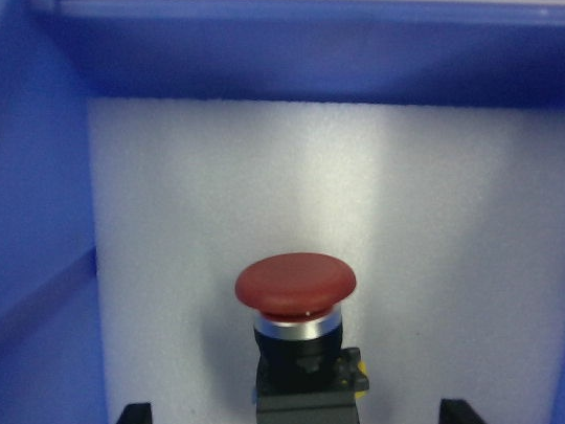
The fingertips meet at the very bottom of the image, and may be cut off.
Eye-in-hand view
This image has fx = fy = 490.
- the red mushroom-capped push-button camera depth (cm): 15.2
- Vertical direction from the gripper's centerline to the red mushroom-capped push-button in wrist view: up
